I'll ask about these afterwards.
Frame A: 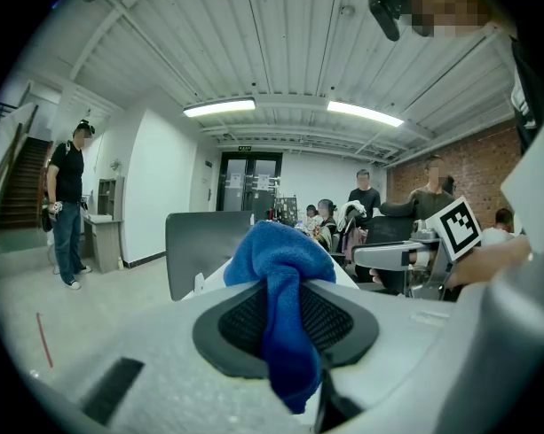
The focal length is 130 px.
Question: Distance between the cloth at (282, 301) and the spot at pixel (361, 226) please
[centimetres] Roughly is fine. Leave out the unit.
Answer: 191

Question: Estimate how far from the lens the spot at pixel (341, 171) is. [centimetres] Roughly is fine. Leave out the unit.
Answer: 351

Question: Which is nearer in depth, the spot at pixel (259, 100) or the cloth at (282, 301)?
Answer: cloth at (282, 301)

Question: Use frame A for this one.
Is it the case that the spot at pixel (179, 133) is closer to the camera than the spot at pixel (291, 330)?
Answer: No

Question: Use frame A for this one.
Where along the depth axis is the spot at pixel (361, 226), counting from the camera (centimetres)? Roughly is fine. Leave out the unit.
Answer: 158

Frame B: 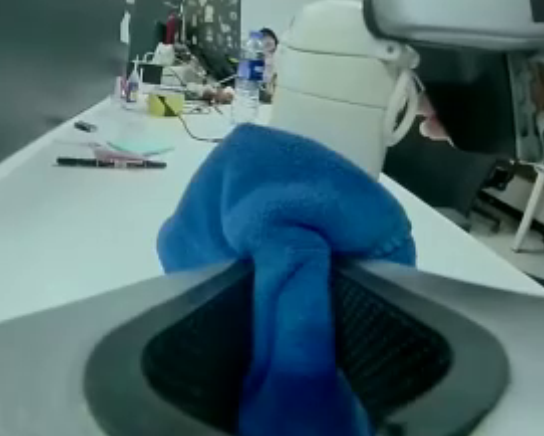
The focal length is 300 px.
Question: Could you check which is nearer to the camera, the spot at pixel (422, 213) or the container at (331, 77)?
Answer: container at (331, 77)

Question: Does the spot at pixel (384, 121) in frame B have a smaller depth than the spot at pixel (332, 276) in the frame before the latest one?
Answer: No

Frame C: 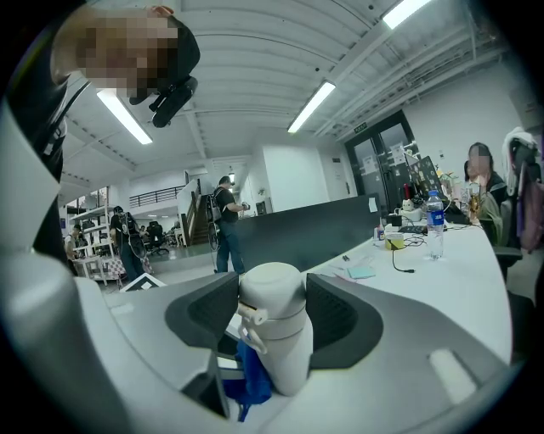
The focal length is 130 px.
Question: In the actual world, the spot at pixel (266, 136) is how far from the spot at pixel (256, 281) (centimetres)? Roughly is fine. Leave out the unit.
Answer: 302

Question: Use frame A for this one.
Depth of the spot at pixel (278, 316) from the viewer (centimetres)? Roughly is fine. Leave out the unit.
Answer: 9

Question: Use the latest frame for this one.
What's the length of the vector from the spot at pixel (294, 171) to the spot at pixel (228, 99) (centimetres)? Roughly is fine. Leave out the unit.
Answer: 188

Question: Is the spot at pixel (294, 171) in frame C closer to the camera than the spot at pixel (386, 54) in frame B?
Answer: No

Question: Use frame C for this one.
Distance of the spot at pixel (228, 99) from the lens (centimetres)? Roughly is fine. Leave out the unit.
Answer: 163

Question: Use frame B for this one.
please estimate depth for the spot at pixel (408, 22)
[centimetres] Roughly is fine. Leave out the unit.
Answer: 9

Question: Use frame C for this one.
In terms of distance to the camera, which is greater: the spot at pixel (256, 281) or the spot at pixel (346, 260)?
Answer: spot at pixel (346, 260)

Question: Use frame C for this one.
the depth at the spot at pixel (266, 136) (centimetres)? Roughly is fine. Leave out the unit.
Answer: 258

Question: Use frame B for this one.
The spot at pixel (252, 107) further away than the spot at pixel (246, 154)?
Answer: Yes

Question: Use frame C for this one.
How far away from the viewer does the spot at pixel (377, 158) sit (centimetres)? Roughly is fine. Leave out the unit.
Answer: 267

